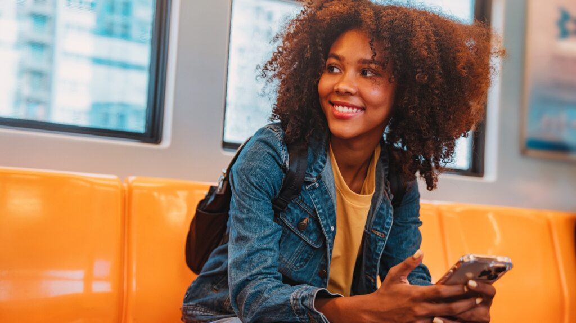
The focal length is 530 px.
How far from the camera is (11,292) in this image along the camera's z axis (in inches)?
66.5

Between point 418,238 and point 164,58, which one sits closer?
point 418,238

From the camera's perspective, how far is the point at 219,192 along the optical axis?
1475 millimetres

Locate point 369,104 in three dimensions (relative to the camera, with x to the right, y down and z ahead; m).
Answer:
(0.23, -0.16, 1.49)

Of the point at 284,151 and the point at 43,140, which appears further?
the point at 43,140

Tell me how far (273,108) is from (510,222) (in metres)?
1.52

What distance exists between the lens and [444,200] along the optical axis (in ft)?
10.3

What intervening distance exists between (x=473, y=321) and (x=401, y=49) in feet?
2.46

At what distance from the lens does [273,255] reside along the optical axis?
1.29 metres

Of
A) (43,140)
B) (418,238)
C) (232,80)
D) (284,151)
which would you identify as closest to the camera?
(284,151)

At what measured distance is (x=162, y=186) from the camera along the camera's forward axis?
2061 millimetres

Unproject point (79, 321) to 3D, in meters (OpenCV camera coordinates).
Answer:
(-0.69, 0.53, 1.75)

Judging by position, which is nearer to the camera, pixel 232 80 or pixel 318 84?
pixel 318 84

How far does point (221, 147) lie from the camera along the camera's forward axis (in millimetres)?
2705

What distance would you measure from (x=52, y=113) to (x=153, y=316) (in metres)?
1.24

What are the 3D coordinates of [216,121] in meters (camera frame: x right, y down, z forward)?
(-0.36, -0.20, 2.67)

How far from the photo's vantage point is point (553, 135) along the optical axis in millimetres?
3564

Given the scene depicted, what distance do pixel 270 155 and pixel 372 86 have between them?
1.17 ft

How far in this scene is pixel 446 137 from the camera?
1.60m

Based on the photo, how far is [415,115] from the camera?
154 cm

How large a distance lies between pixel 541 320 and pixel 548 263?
0.27 metres

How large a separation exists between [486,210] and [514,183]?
1.05 metres

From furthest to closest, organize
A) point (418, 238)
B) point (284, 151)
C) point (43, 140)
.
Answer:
point (43, 140) > point (418, 238) > point (284, 151)
